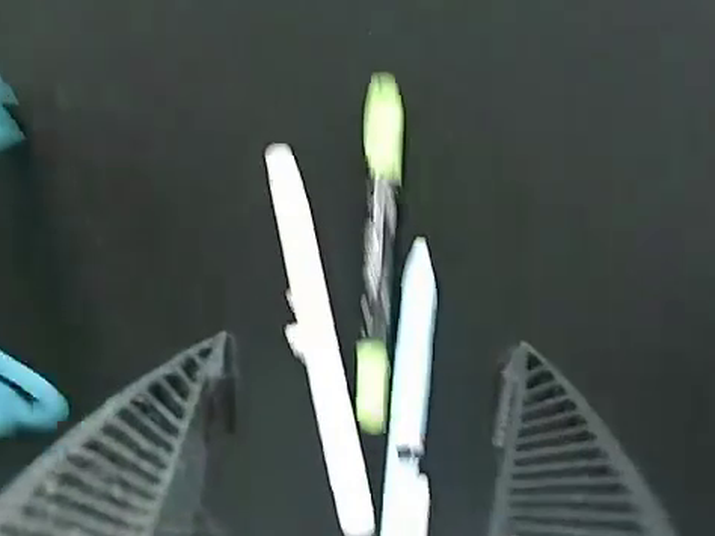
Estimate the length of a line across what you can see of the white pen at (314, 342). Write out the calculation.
Physical span: about 1.7 cm
Edge pixels: (291, 348), (337, 338)
Span in the image = sqrt((337 - 291)^2 + (348 - 338)^2) = 47 px
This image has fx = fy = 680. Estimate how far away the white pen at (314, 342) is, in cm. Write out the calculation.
Distance from the camera = focal length * physical span / span in the image = 680 * 1.7 / 47 = 24.6 cm
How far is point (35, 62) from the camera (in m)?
0.283
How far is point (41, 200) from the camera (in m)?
0.263
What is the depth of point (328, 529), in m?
0.226
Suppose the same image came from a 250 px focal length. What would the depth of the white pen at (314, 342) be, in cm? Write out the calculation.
Distance from the camera = focal length * physical span / span in the image = 250 * 1.7 / 47 = 9.0 cm
